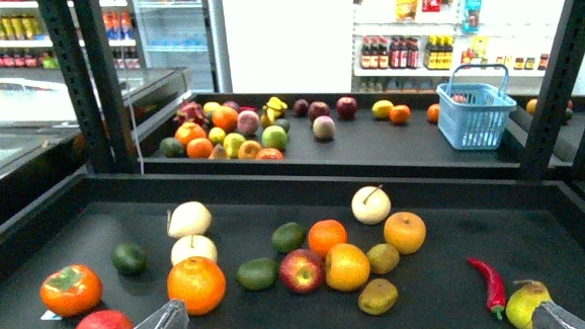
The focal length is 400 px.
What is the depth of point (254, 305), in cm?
73.1
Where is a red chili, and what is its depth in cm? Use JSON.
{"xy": [496, 302], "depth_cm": 70.4}
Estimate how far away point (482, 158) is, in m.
1.39
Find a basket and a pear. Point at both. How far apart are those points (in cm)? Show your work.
Basket: pixel (473, 125), depth ≈ 141.8 cm
Pear: pixel (527, 299), depth ≈ 66.1 cm
Gap in the image plane ≈ 51.3 cm
Depth gap = 141.8 - 66.1 = 75.7 cm
Distance = √(gap in the image plane² + depth gap²) = √(51.3² + 75.7²) = 91.4 cm
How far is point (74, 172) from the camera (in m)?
1.15
